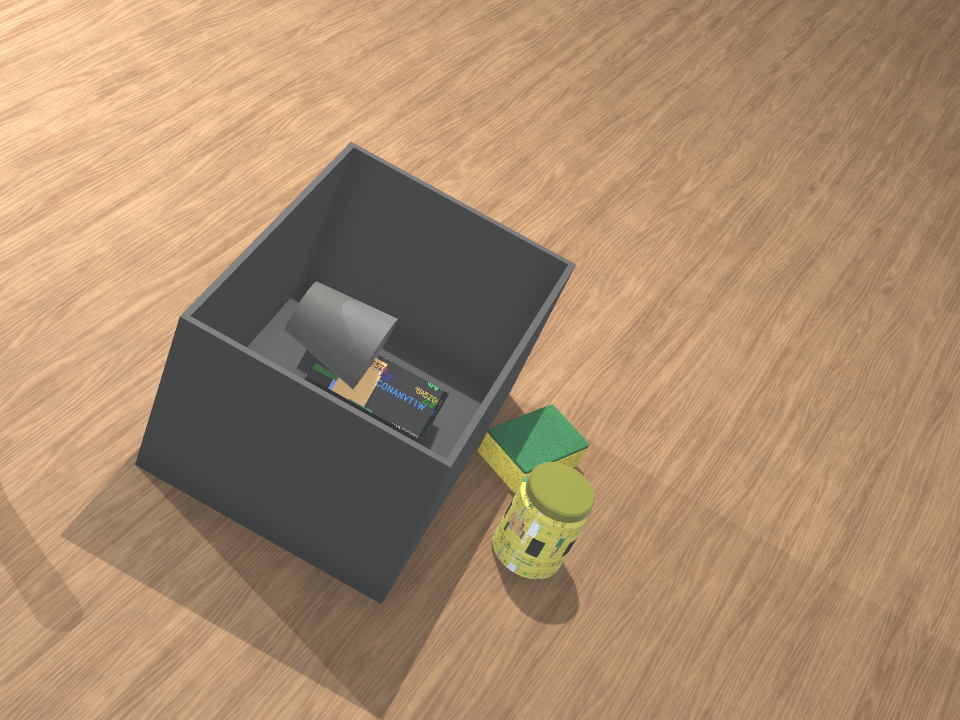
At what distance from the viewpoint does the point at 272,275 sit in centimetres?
172.4

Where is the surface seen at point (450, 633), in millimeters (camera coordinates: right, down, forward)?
(-31, 287, 1599)

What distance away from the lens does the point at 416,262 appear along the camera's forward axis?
1.834 metres

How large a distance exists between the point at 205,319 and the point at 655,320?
78.1 cm

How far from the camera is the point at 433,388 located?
66.89 inches

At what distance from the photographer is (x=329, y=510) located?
5.072ft

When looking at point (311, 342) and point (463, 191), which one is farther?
point (463, 191)

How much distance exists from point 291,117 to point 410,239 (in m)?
0.440

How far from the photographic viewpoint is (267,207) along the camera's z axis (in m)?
2.000

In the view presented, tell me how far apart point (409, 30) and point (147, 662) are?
4.298ft

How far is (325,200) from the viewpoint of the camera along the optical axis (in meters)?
1.781

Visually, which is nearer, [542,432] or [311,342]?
[311,342]

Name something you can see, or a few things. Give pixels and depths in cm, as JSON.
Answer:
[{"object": "box", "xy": [385, 392], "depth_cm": 170.1}, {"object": "jar", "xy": [543, 520], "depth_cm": 162.8}]

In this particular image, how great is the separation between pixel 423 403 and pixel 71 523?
15.85 inches

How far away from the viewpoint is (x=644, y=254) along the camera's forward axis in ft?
7.312

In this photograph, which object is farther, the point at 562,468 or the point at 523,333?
the point at 523,333

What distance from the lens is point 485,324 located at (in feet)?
6.062

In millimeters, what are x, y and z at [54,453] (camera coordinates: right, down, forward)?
(-442, 97, 1586)
